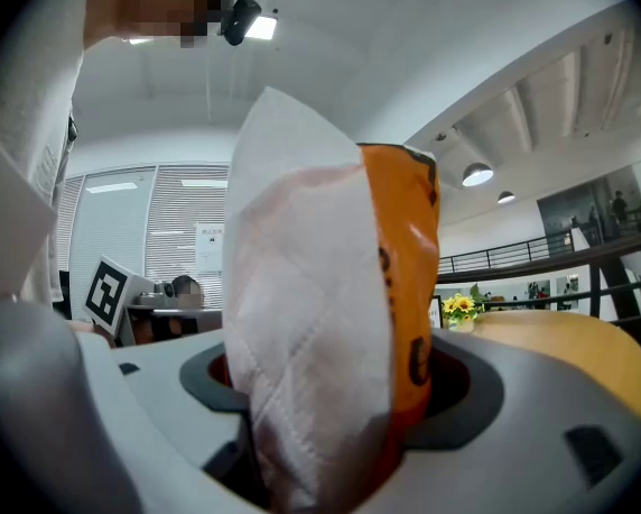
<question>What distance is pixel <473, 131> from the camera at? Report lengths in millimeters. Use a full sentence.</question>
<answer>Looking through the camera, pixel <473, 131> is about 2268 millimeters away.</answer>
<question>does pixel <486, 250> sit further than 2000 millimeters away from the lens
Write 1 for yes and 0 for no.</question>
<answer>1</answer>
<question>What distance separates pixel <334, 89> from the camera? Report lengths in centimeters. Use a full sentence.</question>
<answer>Along the camera's viewing axis, pixel <334, 89> is 172.4 centimeters out.</answer>
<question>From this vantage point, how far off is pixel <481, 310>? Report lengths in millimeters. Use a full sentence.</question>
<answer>In this image, the depth of pixel <481, 310> is roughly 566 millimeters.</answer>
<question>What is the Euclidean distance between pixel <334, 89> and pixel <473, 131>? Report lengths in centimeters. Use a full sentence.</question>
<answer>As the crow flies, pixel <334, 89> to pixel <473, 131> is 324.2 centimeters.</answer>
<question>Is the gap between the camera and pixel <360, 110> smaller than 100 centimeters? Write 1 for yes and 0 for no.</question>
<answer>0</answer>
